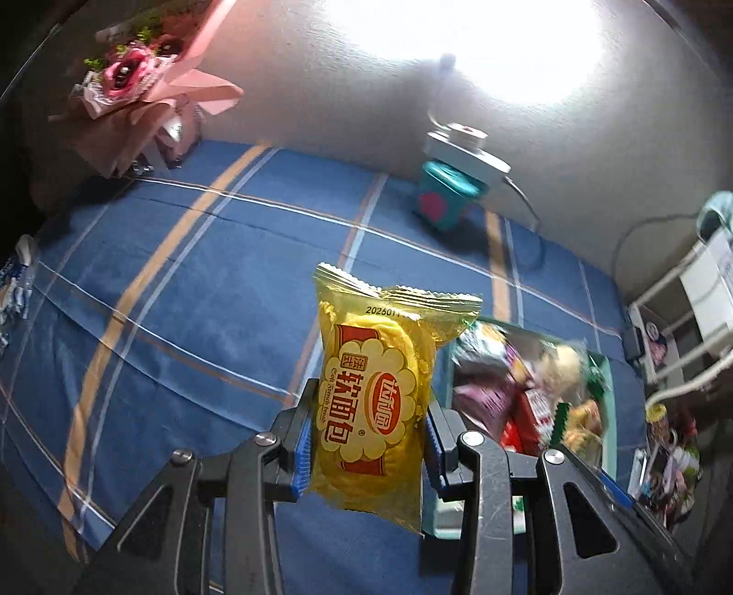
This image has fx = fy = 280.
camera-to-blue checked cloth at pixel (192, 293) distance: 27.3 cm
the point at (593, 344) distance from lens: 36.6 cm
the point at (210, 238) distance from lens: 31.2 cm
the point at (274, 168) camera distance: 39.7 cm
measured depth of the point at (548, 156): 33.3 cm
depth of the point at (418, 397): 9.7 cm
the point at (419, 376) distance to camera: 10.0 cm
the point at (435, 414) depth estimate: 9.2 cm
